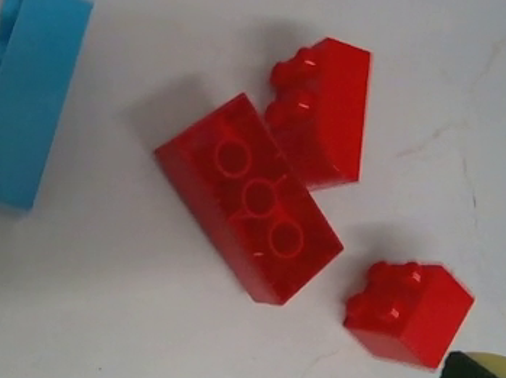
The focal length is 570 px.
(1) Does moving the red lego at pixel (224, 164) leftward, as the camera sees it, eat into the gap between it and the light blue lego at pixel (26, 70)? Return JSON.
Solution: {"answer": "yes"}
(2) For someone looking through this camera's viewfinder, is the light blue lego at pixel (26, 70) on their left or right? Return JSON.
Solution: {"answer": "left"}
